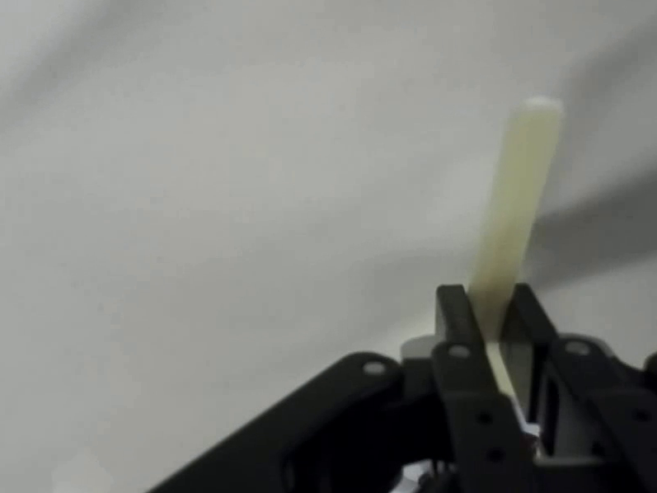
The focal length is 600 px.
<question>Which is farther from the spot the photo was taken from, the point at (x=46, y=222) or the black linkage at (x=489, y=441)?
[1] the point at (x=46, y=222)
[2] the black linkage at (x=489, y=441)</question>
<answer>1</answer>
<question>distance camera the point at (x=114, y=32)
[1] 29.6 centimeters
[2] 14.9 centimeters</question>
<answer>2</answer>
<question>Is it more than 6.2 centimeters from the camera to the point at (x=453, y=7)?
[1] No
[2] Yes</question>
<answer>2</answer>
